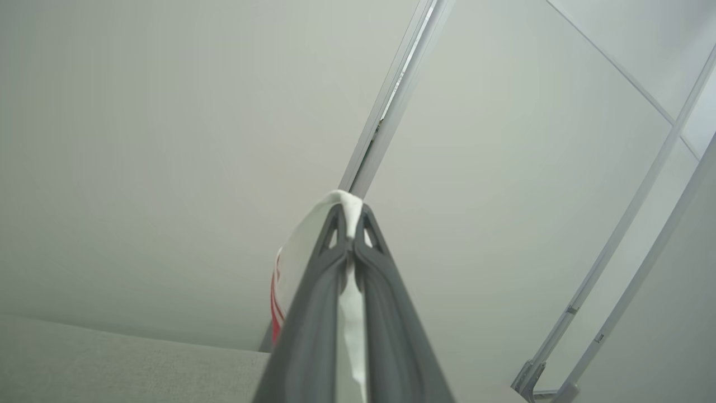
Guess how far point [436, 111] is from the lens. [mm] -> 666 mm
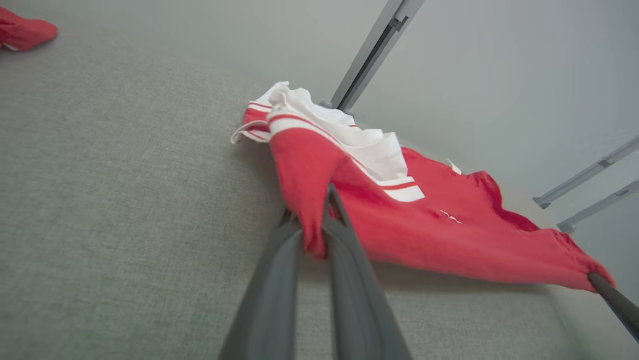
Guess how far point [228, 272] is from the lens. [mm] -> 155 mm
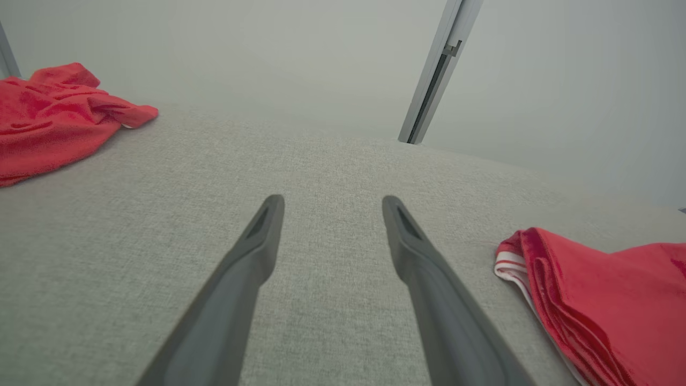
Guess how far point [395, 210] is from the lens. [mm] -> 93 mm
